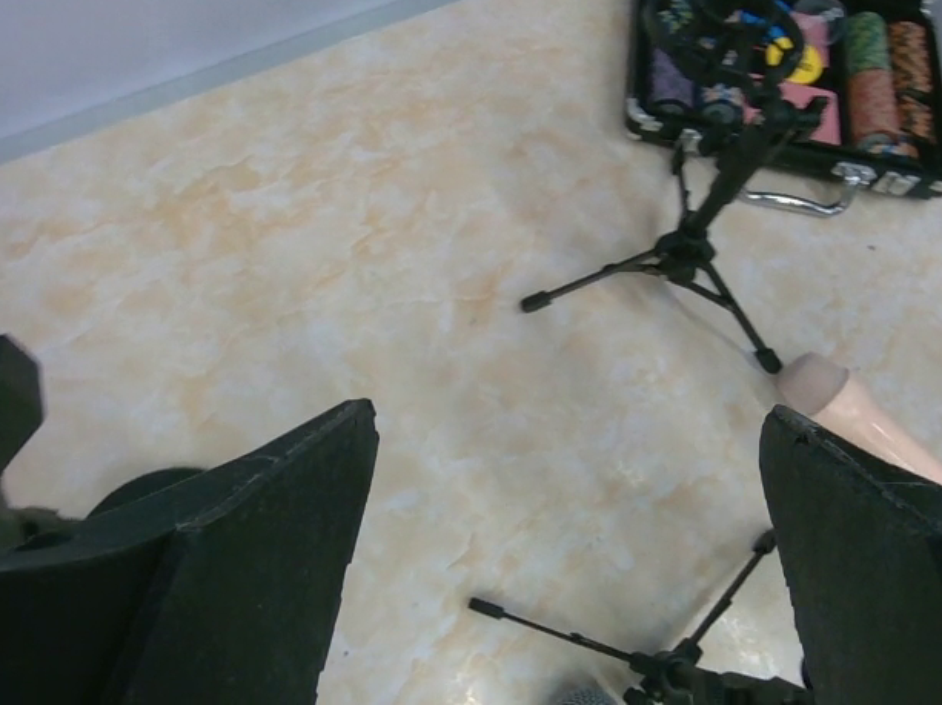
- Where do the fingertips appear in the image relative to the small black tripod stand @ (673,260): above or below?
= below
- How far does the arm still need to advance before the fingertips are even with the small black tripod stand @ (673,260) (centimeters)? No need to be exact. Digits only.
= 26
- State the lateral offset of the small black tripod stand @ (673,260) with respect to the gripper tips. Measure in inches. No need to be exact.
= right: 3
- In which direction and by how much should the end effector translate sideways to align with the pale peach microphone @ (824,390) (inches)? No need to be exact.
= right: 7
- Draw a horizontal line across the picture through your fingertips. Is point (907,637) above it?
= no
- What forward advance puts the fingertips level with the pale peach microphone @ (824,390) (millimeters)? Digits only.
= 190
